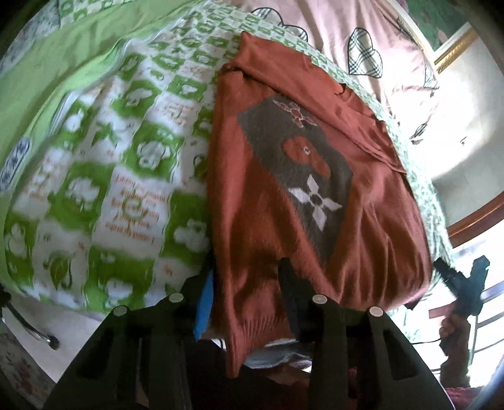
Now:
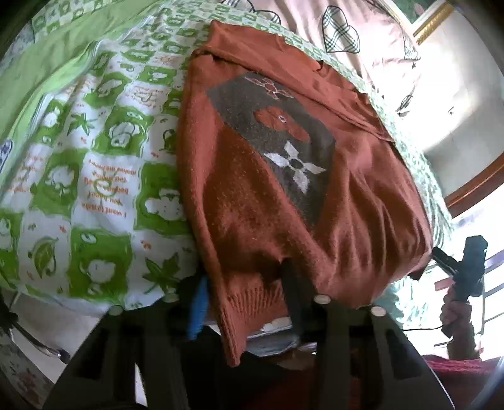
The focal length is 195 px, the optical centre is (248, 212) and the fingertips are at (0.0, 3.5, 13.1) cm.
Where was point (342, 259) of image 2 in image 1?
[346, 293]
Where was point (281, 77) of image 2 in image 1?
[307, 102]
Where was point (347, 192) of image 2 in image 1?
[359, 228]
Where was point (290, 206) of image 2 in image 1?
[308, 244]
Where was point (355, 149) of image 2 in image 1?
[369, 183]
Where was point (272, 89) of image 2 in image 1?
[298, 115]
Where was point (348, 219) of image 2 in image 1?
[357, 255]
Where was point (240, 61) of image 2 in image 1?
[268, 81]
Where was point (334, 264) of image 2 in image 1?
[338, 297]
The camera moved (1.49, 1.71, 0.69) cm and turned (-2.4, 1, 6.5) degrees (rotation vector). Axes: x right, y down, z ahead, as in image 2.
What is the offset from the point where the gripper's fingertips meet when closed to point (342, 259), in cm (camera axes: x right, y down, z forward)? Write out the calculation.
Match in image 1: (346, 293)
Lens distortion: too large to triangulate
Estimated depth ~ 15.2 cm
Right of the camera ~ 8.2 cm
Down from the camera ~ 4.1 cm
From the fingertips = (right, down, depth) - fingertips = (8.2, 4.1, 15.2) - (0.0, 3.5, 13.1) = (8.2, 0.6, 2.1) cm
Between the fingers? no
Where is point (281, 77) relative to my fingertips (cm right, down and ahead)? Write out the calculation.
Match in image 1: (307, 102)
Lens distortion: too large to triangulate
Estimated depth ~ 24.1 cm
Right of the camera ~ 5.1 cm
Down from the camera ~ -20.4 cm
From the fingertips = (right, down, depth) - fingertips = (5.1, -20.4, 24.1) - (0.0, 3.5, 13.1) = (5.1, -23.9, 11.0) cm
Between the fingers? no
